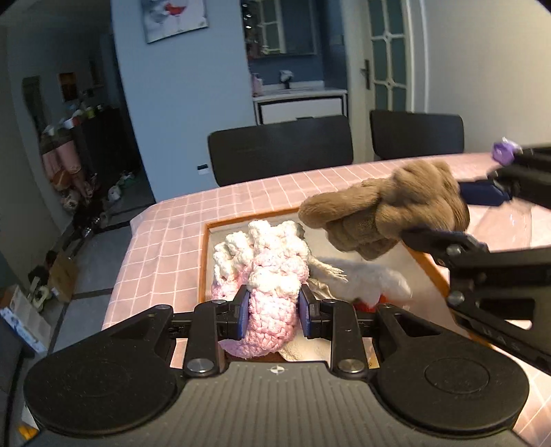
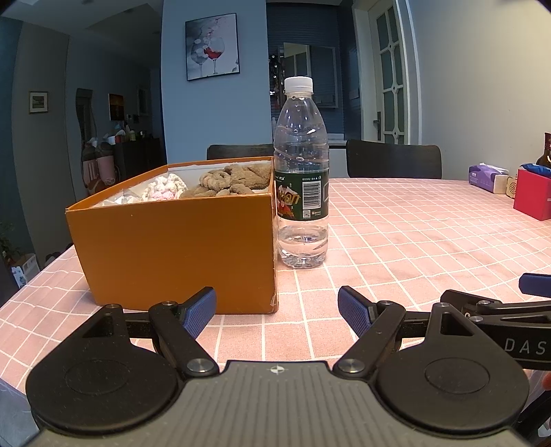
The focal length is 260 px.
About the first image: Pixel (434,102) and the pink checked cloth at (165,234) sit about 1186 mm from each other.
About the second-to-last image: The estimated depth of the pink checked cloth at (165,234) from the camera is 450 mm.
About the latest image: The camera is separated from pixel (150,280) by 198 mm.
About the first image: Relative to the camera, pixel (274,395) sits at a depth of 52 mm.
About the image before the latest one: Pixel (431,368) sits 52 mm from the camera.
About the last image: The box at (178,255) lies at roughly 187 mm from the camera.
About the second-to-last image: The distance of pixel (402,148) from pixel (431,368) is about 775 mm.
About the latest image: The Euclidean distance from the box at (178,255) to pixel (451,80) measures 1170 mm.
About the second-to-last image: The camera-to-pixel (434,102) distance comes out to 907 mm.
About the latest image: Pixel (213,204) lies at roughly 171 mm from the camera.
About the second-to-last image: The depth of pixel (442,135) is 672 mm.
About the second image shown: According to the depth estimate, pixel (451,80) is 755 mm from the camera.
